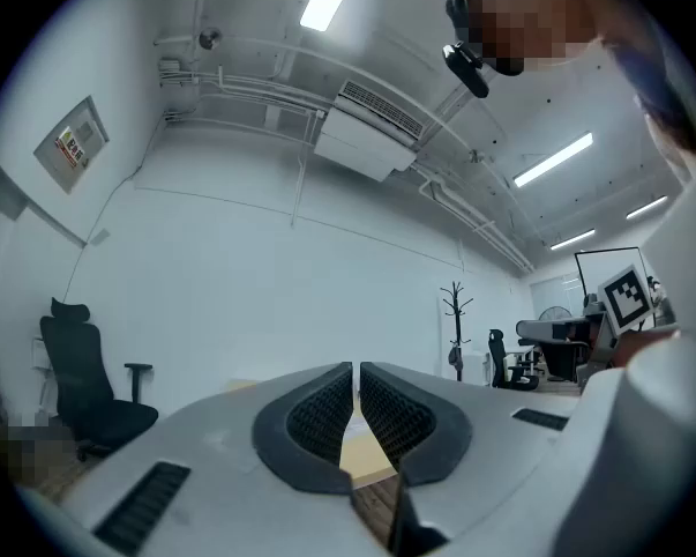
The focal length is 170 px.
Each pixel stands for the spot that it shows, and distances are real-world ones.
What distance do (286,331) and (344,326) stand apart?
1.541ft

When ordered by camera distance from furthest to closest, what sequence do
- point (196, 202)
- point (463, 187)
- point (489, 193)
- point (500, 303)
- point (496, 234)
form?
1. point (500, 303)
2. point (489, 193)
3. point (496, 234)
4. point (463, 187)
5. point (196, 202)

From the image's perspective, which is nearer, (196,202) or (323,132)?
(196,202)

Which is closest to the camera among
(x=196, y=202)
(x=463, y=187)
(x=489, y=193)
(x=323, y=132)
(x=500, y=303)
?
(x=196, y=202)

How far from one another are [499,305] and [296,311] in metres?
3.981

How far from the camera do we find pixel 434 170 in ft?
5.921

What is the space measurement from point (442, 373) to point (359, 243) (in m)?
1.807

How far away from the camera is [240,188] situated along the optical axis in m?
1.336

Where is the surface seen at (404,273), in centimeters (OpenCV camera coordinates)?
(63.6, -5.8, 190.6)

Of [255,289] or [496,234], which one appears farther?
[496,234]

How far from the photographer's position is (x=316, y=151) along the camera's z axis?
156.4cm

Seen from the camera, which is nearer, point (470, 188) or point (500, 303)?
point (470, 188)

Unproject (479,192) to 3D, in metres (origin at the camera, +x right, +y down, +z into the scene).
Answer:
(2.538, -1.672, 2.686)

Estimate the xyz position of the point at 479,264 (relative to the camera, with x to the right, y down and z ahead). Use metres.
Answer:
(2.587, -0.284, 2.941)

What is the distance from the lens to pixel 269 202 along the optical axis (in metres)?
1.428

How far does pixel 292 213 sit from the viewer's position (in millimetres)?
1503

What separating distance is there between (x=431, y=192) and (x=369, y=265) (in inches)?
53.09

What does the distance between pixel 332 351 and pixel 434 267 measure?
1712 millimetres

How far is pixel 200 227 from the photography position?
3.666ft

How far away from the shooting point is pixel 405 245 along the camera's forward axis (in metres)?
2.043

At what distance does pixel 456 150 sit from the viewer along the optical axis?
2012 millimetres

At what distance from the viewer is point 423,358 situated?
1700mm

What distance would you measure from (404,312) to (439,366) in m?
0.835
